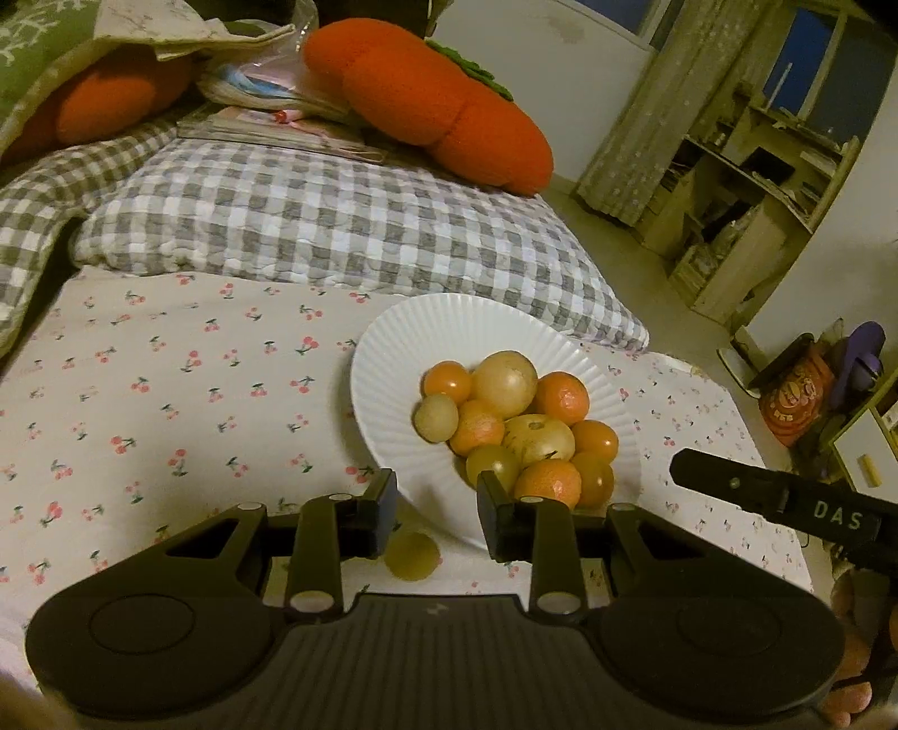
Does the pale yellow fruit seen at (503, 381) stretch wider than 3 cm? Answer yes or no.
yes
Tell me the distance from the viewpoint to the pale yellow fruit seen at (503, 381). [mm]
272
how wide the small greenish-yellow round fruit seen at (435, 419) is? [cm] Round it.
3
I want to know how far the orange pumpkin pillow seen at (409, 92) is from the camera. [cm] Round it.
35
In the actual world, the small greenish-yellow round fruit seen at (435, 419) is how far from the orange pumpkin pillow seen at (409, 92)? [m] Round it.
0.33
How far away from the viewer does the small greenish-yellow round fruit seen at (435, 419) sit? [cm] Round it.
24
